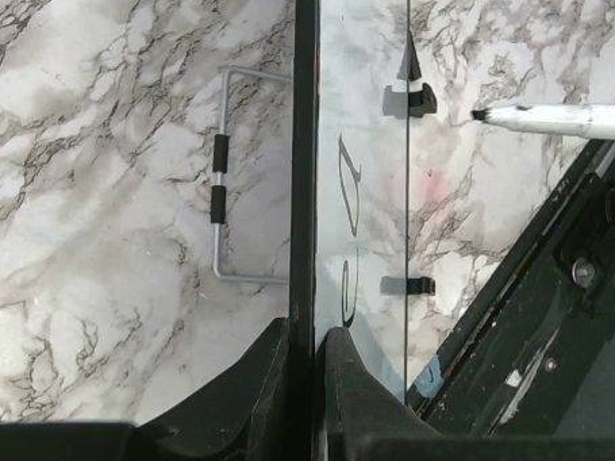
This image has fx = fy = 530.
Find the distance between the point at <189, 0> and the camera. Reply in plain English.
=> The camera depth at the point at <189, 0> is 38.8 centimetres.
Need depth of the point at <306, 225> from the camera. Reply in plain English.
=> Relative to the camera, the point at <306, 225> sits at a depth of 12.4 centimetres.
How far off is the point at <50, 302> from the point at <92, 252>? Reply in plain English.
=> In the real scene, the point at <92, 252> and the point at <50, 302> are separated by 3.9 centimetres, point to point.
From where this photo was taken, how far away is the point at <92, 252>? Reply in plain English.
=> From the viewpoint of this photo, the point at <92, 252> is 34.1 centimetres away.
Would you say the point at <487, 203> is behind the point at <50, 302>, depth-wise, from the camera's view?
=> Yes.
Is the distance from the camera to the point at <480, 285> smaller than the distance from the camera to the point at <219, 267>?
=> No.
